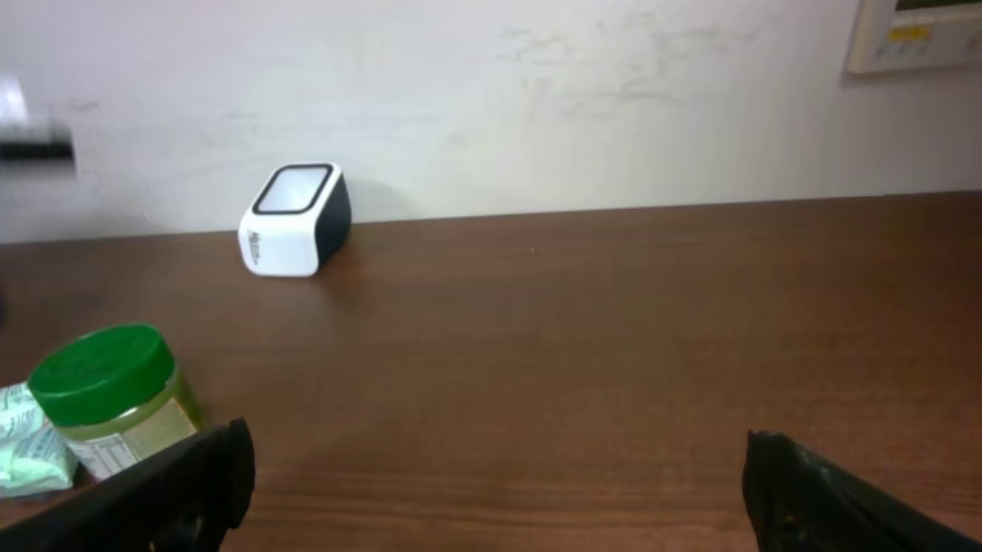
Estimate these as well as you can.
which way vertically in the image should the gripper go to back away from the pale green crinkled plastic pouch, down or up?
Up
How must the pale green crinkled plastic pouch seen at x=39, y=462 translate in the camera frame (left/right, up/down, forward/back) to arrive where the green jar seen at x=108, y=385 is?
5.3 cm to the right, 4.8 cm up, 1.8 cm back
